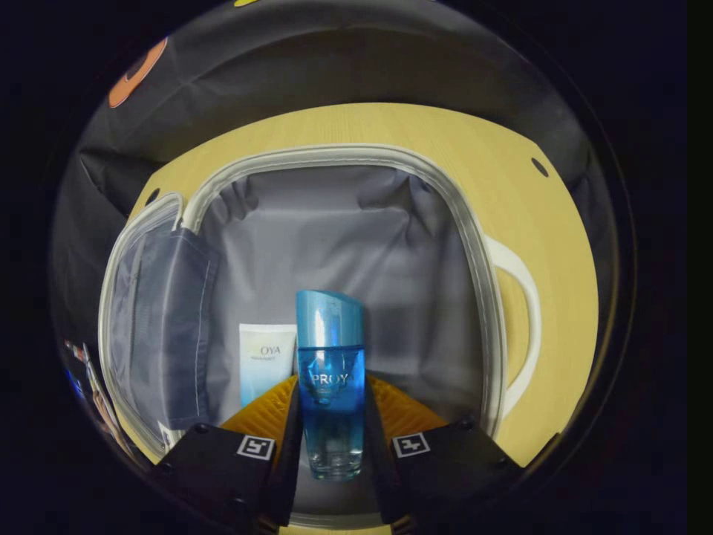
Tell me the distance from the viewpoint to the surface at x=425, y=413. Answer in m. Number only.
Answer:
0.088
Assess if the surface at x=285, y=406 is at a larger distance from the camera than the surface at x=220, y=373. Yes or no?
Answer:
No.
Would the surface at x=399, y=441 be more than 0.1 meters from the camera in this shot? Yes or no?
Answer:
No.
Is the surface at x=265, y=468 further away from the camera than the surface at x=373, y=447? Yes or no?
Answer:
No.
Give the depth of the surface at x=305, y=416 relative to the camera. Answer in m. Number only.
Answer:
0.106
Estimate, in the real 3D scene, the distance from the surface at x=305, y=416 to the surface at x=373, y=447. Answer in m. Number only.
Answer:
0.057
